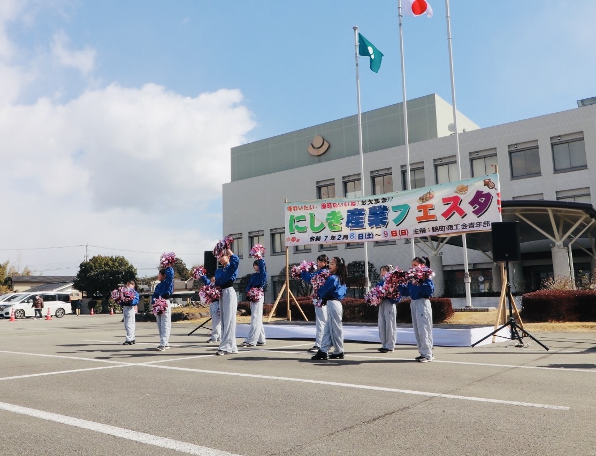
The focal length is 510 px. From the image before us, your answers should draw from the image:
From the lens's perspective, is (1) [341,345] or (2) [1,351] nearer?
(1) [341,345]

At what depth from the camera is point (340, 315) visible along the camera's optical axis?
9797mm

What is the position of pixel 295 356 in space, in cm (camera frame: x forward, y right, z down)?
(1026, -5, 260)

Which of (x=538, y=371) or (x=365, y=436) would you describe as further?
(x=538, y=371)

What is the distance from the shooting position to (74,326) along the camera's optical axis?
931 inches

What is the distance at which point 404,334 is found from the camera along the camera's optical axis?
497 inches

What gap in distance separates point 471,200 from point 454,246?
711 inches

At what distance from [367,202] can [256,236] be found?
2707 centimetres

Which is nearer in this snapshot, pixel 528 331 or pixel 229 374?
pixel 229 374

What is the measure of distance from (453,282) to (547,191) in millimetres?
8205

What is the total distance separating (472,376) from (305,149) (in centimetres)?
3731

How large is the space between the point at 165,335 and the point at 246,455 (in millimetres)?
8282

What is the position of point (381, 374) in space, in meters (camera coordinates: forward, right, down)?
(7.80, 1.28, 2.25)

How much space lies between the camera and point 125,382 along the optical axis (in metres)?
7.26

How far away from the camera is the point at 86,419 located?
5.09m

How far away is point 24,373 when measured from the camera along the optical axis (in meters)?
8.18

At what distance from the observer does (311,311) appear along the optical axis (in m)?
21.2

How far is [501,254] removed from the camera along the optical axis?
40.1 feet

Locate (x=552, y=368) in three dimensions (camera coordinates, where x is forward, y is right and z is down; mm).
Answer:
(8133, 4064, 2239)

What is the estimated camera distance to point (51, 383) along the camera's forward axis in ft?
23.7

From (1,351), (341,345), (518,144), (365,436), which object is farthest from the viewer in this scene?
(518,144)

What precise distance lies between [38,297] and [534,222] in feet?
112

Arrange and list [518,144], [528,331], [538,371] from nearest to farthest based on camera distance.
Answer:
[538,371] → [528,331] → [518,144]
